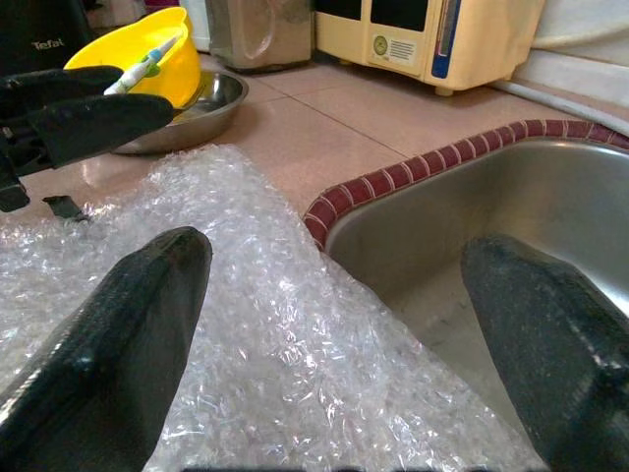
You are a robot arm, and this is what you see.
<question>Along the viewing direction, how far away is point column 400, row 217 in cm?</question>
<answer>Approximately 29.9 cm.</answer>
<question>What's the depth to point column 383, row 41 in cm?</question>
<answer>Close to 40.4 cm.</answer>
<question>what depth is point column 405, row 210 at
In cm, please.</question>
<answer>Roughly 29.9 cm from the viewpoint.</answer>
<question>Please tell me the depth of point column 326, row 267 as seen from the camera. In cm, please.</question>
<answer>It's 14.8 cm away.</answer>
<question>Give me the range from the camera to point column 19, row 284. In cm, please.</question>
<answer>It's 15.6 cm away.</answer>
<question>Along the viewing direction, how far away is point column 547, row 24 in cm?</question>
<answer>I'd estimate 42.1 cm.</answer>
